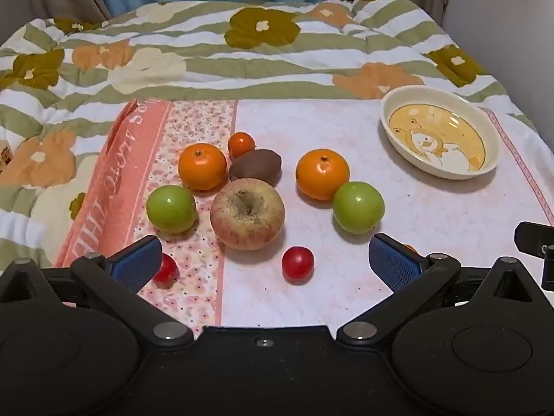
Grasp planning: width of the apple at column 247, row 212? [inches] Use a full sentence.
The width across the apple at column 247, row 212 works out to 2.8 inches.

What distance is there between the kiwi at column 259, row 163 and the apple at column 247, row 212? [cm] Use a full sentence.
The vector from the kiwi at column 259, row 163 to the apple at column 247, row 212 has a length of 8.7 centimetres.

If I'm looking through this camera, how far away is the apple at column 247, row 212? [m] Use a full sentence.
The camera sees the apple at column 247, row 212 at a depth of 0.296 metres.

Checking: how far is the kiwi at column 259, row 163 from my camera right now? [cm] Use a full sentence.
The kiwi at column 259, row 163 lies at roughly 37.0 centimetres from the camera.

